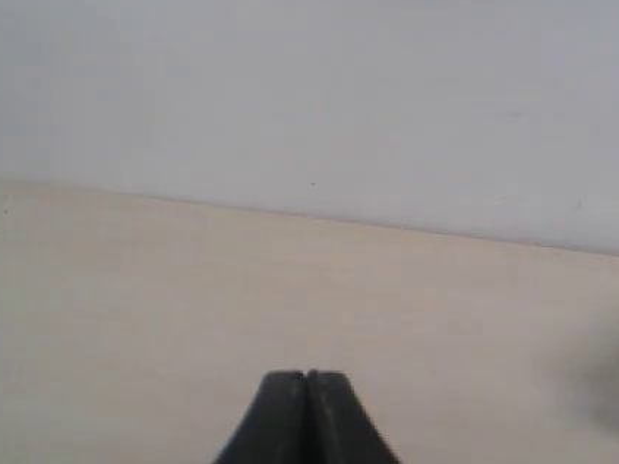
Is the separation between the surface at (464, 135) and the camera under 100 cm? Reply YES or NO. YES
